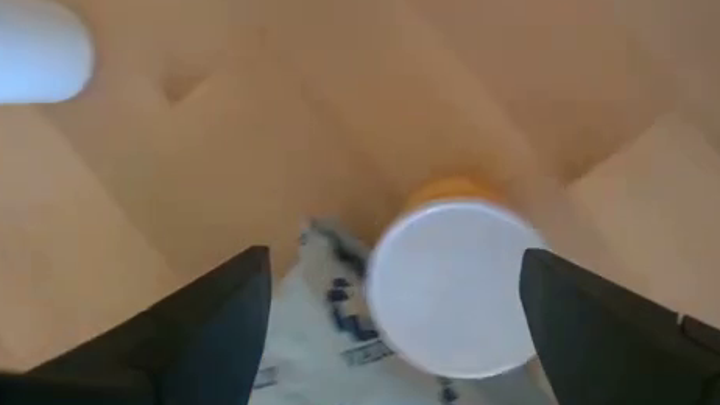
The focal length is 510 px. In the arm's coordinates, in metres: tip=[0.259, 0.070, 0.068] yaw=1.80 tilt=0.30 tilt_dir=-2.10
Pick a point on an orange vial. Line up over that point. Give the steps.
Orange vial: at (452, 287)
Where the gripper would land: (404, 256)
Offset right in the picture ≈ 0.011 m
Offset up in the picture ≈ -0.007 m
Picture right, in the arm's axes = (cos(yaw), sin(yaw)) = (cos(1.80), sin(1.80)) = (-0.227, 0.974)
Picture up, in the arm's axes = (-sin(yaw), cos(yaw)) = (-0.974, -0.227)
Move = offset right · picture right + offset up · picture up = 0.011 · (-0.227, 0.974) + (-0.007) · (-0.974, -0.227) = (0.004, 0.012) m
Target = tip + move = (0.259, 0.070) + (0.004, 0.012) = (0.263, 0.082) m
Length of the move = √(0.004² + 0.012²) = 0.013 m
Lined up already (within 0.02 m)? 0.013 < 0.02, so yes
